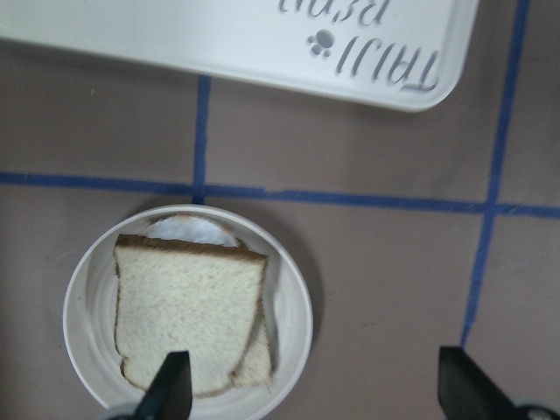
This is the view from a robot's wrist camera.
Query: Depth to the spot at pixel (505,128), please. Report lengths in inches.
Result: 13.1 in, roughly.
Query: Guess how far the spot at pixel (369,249) is from the lens. Report lengths in inches.
Result: Approximately 13.7 in.
Query: Depth to the spot at pixel (428,45), please. Report lengths in inches.
Result: It's 12.5 in away.
Query: What's the range from the camera to the spot at pixel (168,189), in inches?
Result: Looks like 13.2 in.
Query: Need depth of the spot at pixel (3,234) from the camera. Report lengths in inches.
Result: About 13.4 in from the camera.
Query: From this vantage point, how far off is the spot at pixel (178,51), in inches?
Result: It's about 12.3 in away.
